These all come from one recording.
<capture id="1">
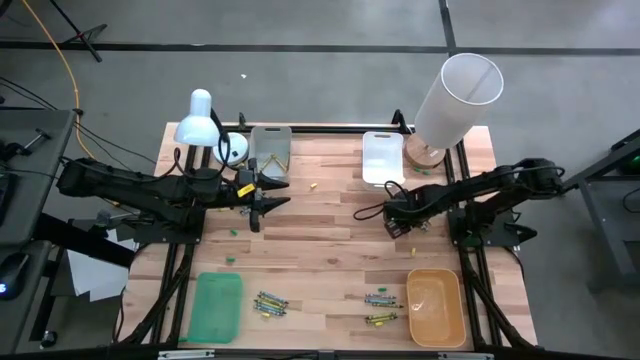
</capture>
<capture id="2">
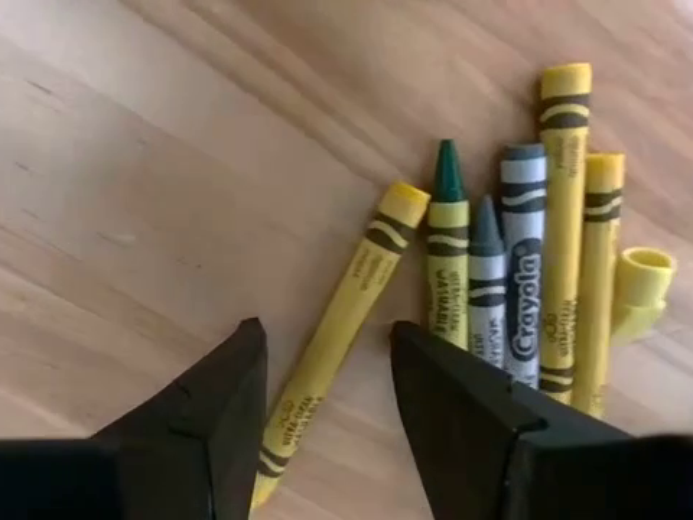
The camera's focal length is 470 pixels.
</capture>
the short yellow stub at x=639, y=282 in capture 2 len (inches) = 0.9
